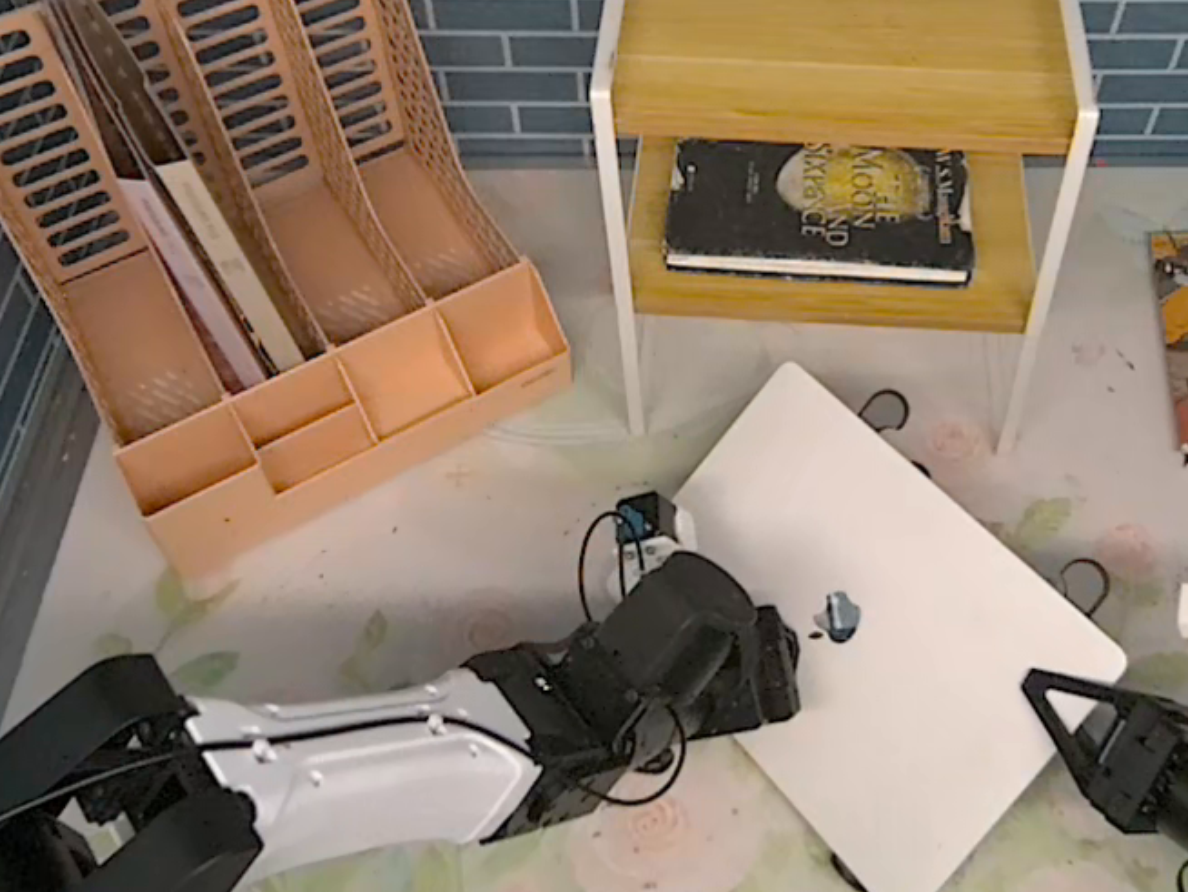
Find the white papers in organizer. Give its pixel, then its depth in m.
(242, 327), 0.929 m
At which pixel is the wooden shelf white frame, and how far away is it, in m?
(970, 42), 0.842 m
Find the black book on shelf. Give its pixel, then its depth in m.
(734, 208), 0.961 m
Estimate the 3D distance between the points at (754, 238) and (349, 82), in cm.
42.5
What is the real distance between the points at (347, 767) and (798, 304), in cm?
48.7
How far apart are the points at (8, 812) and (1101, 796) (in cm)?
53.5
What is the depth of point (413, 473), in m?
1.017
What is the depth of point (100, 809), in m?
0.490
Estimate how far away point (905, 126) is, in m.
0.801
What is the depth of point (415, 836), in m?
0.570
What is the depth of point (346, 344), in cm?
98.6
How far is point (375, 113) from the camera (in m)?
1.186
